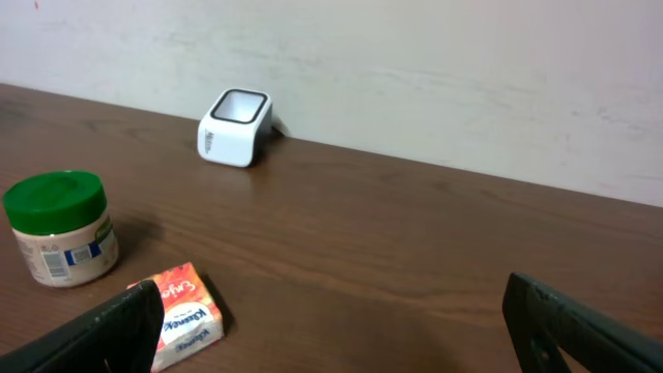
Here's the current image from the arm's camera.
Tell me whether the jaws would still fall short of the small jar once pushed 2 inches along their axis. Yes.
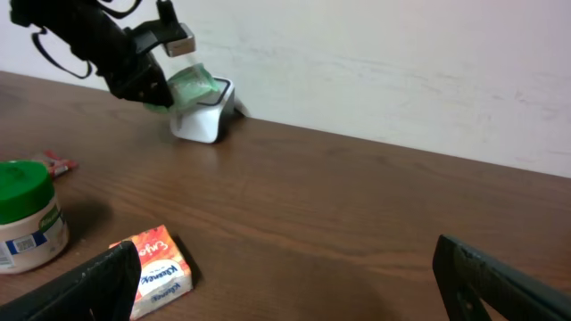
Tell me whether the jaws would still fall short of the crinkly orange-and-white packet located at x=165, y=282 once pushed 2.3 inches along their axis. Yes.
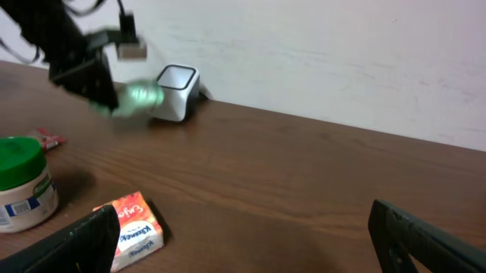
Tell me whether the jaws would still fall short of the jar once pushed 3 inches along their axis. Yes.
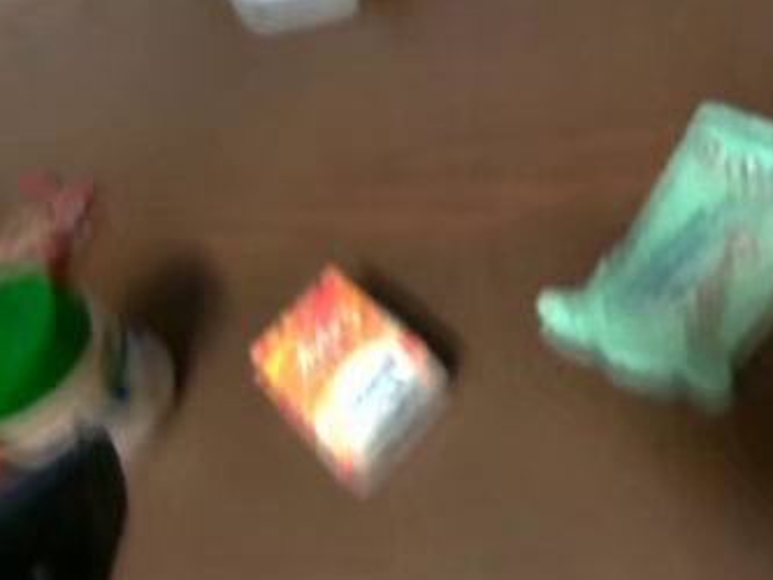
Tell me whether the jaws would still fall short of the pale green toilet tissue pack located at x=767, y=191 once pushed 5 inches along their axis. Yes.
